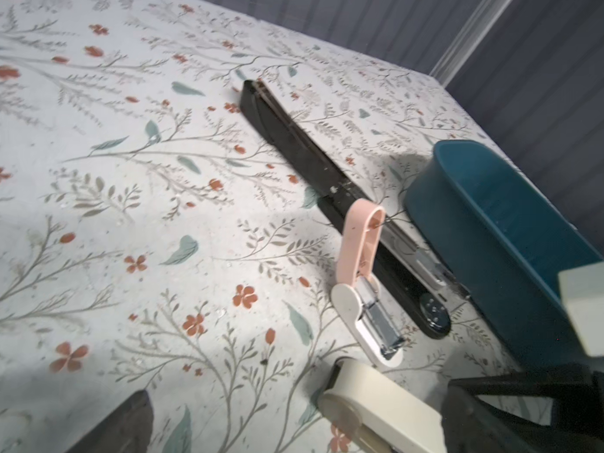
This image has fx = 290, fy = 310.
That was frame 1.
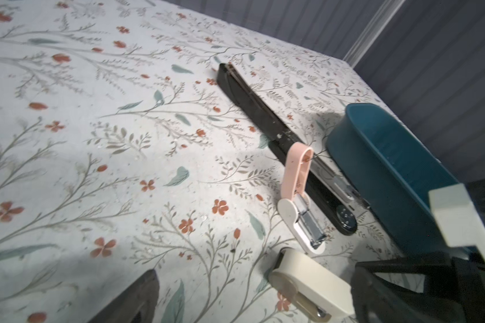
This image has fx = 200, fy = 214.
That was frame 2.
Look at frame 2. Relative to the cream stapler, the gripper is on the left.
